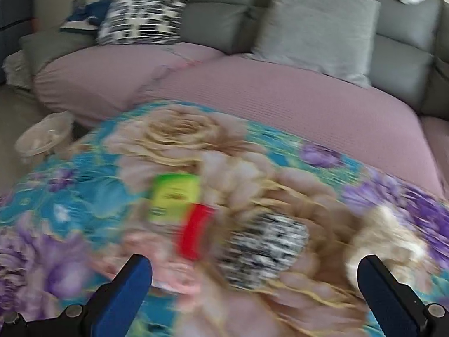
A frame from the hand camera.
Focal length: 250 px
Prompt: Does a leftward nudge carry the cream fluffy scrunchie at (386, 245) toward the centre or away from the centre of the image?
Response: toward the centre

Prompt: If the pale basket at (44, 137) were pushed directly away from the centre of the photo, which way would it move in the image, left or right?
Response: left

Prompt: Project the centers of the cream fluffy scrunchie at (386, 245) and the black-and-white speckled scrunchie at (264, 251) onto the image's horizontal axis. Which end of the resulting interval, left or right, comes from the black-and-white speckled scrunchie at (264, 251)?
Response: left

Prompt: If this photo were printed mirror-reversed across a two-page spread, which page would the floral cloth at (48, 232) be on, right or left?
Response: right

